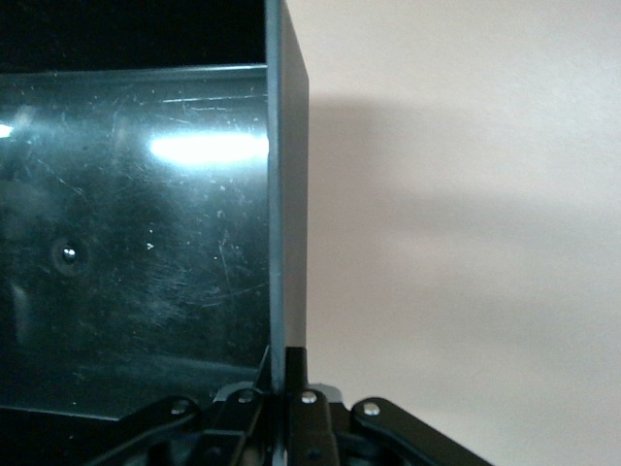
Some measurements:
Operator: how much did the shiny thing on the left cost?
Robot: can't tell from a photo
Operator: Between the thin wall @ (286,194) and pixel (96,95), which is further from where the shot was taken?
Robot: pixel (96,95)
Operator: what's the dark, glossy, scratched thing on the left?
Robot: a plastic bin or tray
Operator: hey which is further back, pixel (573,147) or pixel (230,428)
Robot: pixel (573,147)
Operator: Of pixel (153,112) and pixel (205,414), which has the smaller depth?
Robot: pixel (205,414)
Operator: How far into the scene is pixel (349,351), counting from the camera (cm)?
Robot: 33.8 cm
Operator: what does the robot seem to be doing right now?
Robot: it seems to be gripping the side wall of a dark plastic bin, maybe to move it.
